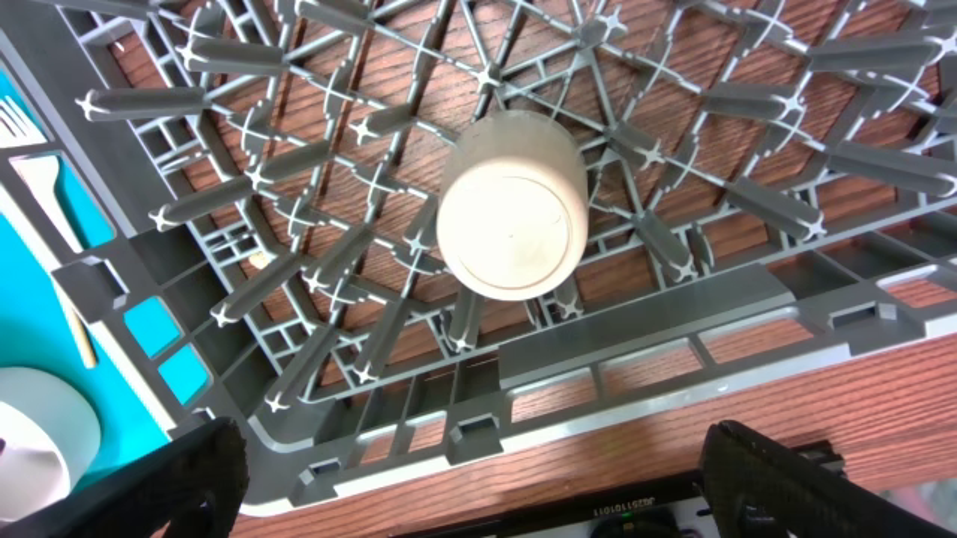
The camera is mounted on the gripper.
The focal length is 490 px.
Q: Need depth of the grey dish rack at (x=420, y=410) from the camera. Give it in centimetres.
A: 29.5
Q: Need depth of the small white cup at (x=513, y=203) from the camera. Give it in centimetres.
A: 17.4
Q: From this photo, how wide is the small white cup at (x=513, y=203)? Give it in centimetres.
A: 5.3
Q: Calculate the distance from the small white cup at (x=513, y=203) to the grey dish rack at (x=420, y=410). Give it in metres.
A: 0.170
